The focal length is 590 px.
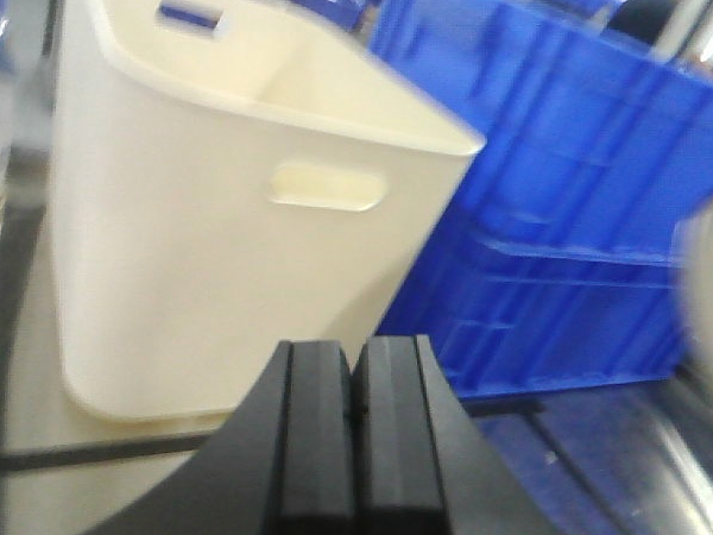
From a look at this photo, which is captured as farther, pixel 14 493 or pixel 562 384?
pixel 562 384

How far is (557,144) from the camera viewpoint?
410 mm

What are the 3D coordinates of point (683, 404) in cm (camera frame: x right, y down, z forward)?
(38.2, 16.0, 70.3)

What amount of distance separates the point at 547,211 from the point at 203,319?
262 millimetres

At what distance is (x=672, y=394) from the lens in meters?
0.714

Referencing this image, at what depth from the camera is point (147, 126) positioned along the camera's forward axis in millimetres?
274

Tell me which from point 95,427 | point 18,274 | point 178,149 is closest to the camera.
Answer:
point 178,149

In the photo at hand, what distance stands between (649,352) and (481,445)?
2.149ft

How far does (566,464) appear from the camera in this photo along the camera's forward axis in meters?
0.535

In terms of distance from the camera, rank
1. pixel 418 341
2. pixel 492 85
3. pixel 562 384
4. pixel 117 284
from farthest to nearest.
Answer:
pixel 562 384
pixel 492 85
pixel 117 284
pixel 418 341

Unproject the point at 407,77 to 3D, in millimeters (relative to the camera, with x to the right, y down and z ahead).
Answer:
(47, -176, 536)

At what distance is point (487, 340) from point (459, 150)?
8.21 inches

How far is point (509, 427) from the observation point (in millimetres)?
548

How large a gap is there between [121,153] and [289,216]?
96mm

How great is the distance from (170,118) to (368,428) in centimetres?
22.6

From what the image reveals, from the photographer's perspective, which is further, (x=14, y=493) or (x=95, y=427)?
(x=95, y=427)

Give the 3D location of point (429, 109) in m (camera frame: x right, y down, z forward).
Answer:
(0.057, -0.122, 0.447)

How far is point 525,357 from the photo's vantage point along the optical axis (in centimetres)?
55.8

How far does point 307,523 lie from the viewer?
72 mm

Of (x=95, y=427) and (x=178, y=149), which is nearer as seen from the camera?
(x=178, y=149)

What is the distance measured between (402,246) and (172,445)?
0.205m

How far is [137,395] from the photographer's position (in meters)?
0.376

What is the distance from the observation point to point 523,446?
0.534 metres
